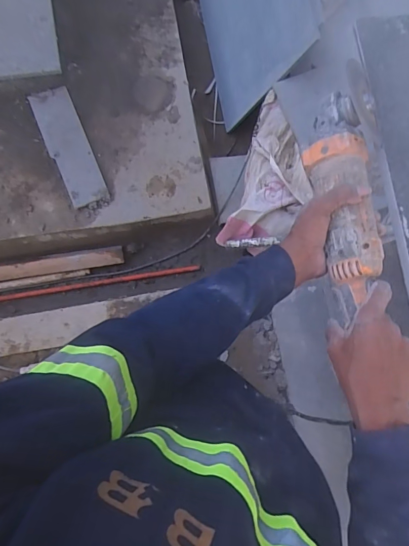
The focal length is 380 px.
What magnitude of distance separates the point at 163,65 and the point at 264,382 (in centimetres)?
129.3

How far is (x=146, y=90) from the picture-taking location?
1.50 metres

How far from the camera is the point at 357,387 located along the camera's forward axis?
383mm

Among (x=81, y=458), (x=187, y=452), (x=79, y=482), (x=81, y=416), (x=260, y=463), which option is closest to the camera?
(x=79, y=482)

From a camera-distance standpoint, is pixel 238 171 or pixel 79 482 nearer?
pixel 79 482

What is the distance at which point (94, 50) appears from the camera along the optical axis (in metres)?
1.45

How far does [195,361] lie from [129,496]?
195 mm

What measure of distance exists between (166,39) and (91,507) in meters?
1.70

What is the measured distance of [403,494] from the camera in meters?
0.34

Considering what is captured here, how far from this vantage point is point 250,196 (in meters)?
1.35

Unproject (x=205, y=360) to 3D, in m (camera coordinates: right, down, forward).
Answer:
(0.001, 0.092, 0.400)

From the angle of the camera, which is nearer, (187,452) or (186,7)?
(187,452)

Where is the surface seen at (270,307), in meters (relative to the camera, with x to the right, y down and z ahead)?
(0.075, 0.039, 0.436)

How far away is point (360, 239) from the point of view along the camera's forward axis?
0.44 meters

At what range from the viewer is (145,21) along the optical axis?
4.926 ft

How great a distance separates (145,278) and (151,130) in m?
0.60

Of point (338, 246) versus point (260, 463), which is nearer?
point (260, 463)

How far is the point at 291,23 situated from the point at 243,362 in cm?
122.4

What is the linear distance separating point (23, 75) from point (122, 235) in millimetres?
665

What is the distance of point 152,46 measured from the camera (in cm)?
151.2

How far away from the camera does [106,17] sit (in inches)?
57.02

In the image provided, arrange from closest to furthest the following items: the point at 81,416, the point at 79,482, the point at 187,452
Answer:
the point at 79,482
the point at 81,416
the point at 187,452

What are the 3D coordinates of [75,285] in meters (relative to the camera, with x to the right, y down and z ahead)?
(-0.543, 0.054, 1.597)
